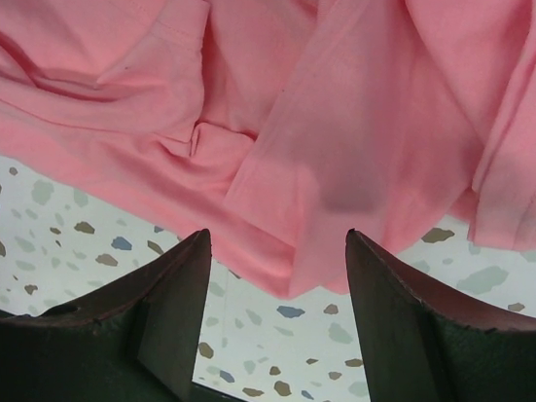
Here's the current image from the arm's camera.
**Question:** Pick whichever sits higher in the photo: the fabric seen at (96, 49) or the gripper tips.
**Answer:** the fabric seen at (96, 49)

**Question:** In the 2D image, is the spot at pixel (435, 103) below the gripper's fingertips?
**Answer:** no

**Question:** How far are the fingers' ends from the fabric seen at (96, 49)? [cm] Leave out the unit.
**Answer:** 15.8

